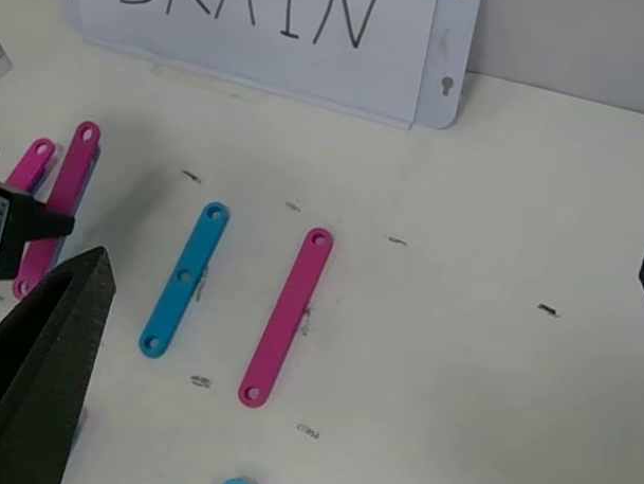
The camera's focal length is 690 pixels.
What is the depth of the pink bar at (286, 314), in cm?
46.7
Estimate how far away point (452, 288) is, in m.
0.444
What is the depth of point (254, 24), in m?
0.507
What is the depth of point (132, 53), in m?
0.568
